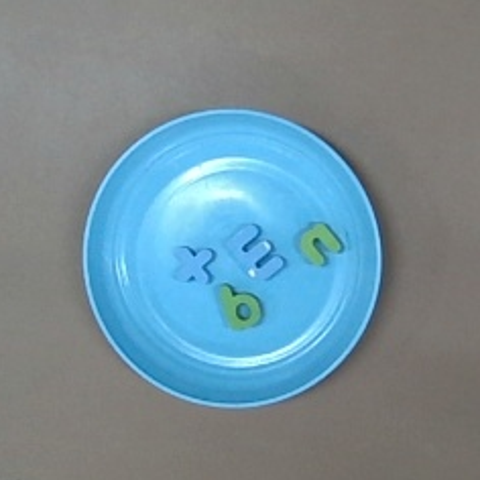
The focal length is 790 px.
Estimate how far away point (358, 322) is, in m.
0.521
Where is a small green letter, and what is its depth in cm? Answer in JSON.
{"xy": [241, 306], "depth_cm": 54.1}
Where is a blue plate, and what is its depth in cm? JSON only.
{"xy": [230, 232], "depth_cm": 54.0}
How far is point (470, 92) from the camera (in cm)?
52.9
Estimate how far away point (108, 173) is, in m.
0.519
